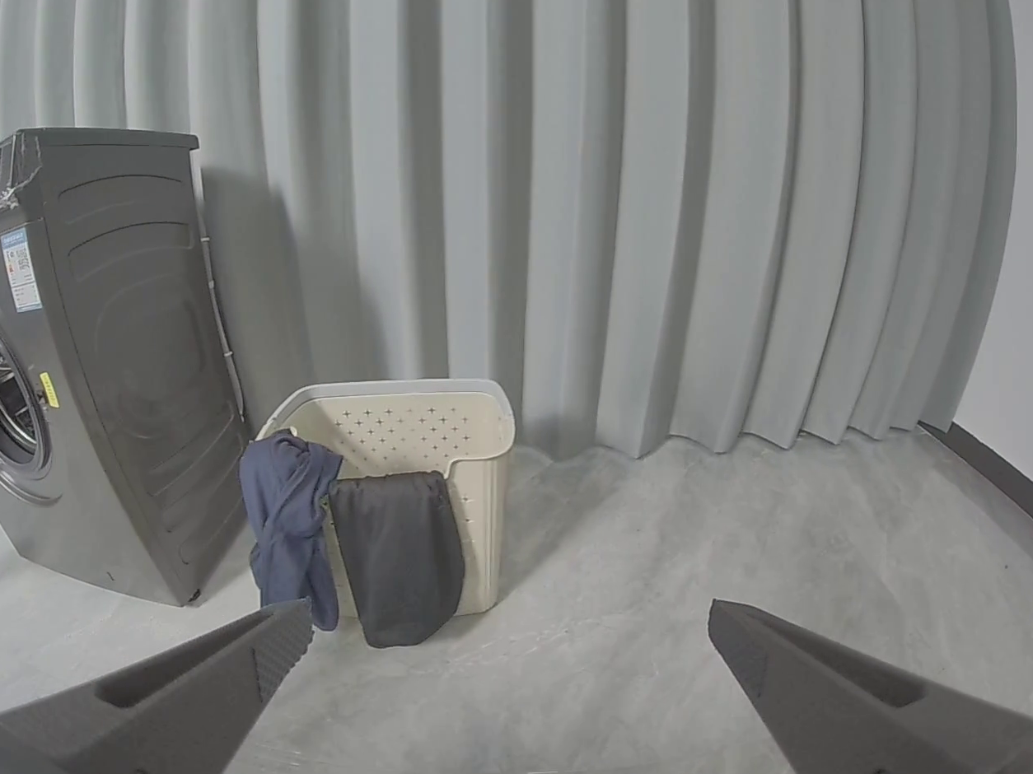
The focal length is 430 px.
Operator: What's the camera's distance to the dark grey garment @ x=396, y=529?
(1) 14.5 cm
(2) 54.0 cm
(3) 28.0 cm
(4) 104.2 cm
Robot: 2
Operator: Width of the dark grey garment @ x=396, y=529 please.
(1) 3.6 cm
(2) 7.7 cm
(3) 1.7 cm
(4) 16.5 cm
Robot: 4
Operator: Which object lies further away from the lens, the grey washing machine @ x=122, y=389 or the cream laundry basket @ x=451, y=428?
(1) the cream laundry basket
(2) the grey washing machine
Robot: 1
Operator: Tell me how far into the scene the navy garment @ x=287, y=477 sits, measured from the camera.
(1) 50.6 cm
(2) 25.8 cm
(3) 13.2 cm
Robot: 1
